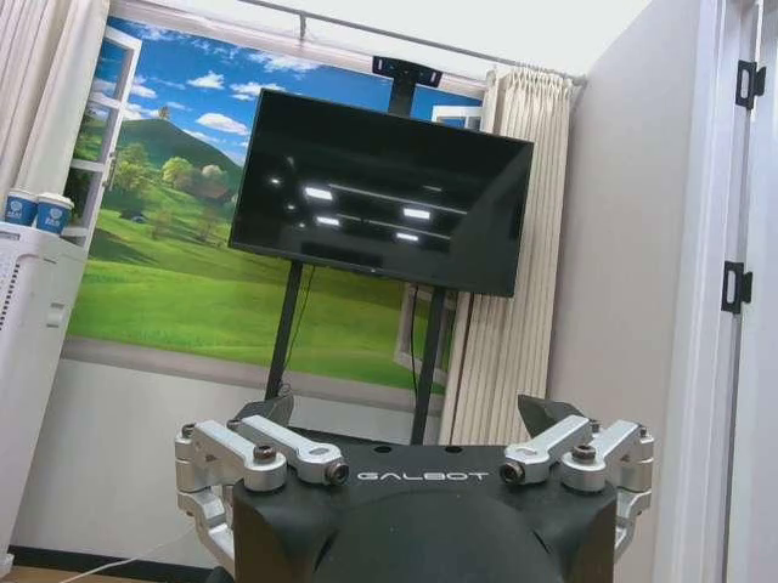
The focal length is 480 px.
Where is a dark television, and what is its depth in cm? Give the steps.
Position in the image: (376, 209)
Opposite edges: (244, 167), (522, 223)
Size in pixels = sqrt((522 - 244)^2 + (223 - 167)^2) = 284 px
Actual size ≈ 95.8 cm
Depth = focal length * actual size / size in pixels = 480 * 95.8 / 284 = 161.9 cm
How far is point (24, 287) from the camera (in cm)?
125.0
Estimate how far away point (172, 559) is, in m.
1.637
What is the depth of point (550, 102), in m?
1.872
